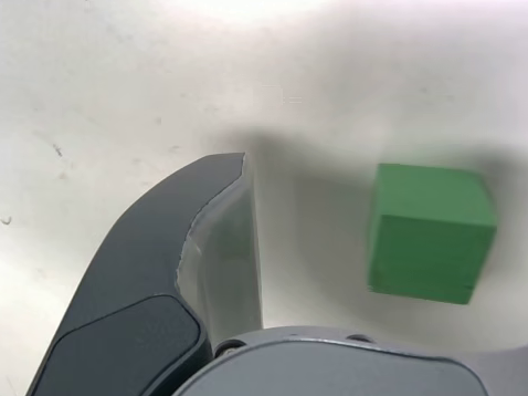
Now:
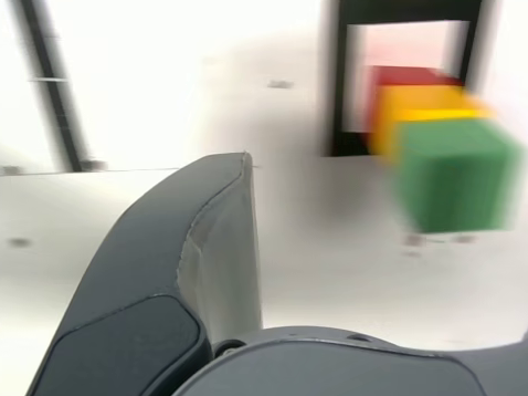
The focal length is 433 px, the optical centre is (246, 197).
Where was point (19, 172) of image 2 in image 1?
out of view
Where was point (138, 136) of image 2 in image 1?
out of view
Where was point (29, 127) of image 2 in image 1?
out of view
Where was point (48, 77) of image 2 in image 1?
out of view
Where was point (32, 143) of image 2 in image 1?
out of view
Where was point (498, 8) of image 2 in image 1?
out of view
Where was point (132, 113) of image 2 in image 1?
out of view
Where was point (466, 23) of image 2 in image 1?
out of view
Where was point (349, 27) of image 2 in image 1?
out of view
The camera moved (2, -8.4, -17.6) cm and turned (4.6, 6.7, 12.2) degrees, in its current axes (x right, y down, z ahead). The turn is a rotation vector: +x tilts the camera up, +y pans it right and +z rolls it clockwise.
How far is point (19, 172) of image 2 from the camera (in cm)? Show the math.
Same point in image 1: out of view, so can't triangulate
Depth by eye ~ 31.8 cm
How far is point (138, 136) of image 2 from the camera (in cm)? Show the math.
Same point in image 1: out of view, so can't triangulate
Depth by eye ~ 30.2 cm
